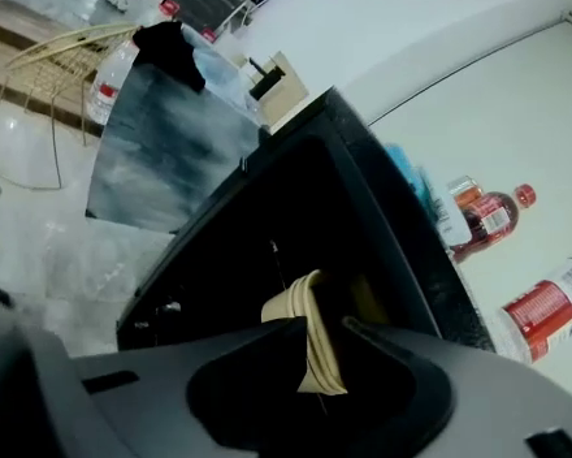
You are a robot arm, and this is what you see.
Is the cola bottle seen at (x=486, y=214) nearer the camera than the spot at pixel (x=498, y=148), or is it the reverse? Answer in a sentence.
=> Comparing the cola bottle seen at (x=486, y=214) and the spot at pixel (x=498, y=148), the smaller distance from the camera belongs to the cola bottle seen at (x=486, y=214).
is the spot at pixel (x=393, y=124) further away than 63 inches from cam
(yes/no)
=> No.
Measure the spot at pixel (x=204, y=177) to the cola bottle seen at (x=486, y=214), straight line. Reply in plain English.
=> Straight-line distance, the spot at pixel (x=204, y=177) to the cola bottle seen at (x=486, y=214): 36.0 inches.
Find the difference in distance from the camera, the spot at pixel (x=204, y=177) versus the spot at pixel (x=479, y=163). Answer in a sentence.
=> The spot at pixel (x=204, y=177) sits deeper in the scene than the spot at pixel (x=479, y=163), by 15.3 inches.
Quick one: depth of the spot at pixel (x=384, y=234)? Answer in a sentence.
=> The spot at pixel (x=384, y=234) is at a depth of 3.7 inches.
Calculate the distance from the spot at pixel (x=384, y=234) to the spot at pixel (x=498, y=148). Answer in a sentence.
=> Going straight from the spot at pixel (x=384, y=234) to the spot at pixel (x=498, y=148) covers 30.1 inches.
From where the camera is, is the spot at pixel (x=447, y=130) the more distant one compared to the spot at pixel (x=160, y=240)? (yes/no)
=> No.
